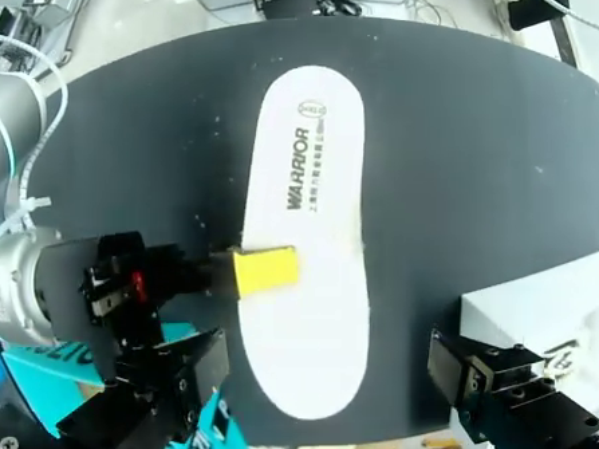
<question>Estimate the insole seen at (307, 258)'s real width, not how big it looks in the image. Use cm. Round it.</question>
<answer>~7 centimeters</answer>
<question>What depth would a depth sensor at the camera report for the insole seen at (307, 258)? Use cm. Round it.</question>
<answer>~17 centimeters</answer>
